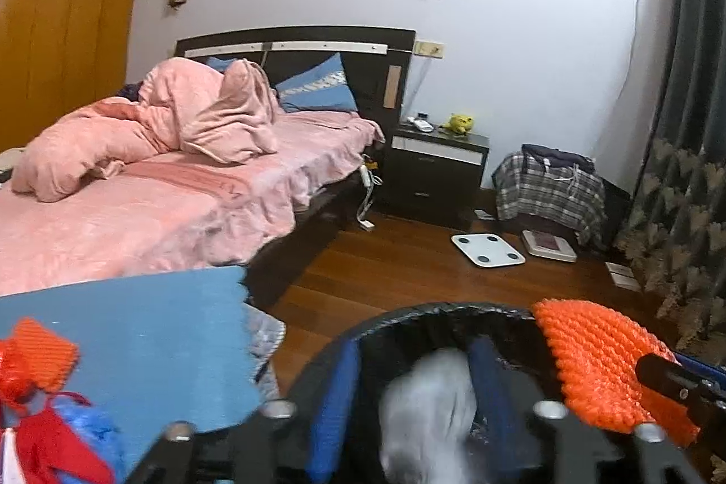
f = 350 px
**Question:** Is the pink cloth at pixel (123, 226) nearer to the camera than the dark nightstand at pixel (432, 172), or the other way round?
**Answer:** the pink cloth

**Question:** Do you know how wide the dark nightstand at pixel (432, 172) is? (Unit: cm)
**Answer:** 49.9 cm

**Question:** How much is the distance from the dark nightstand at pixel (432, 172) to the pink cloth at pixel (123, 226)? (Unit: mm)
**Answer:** 1416 mm

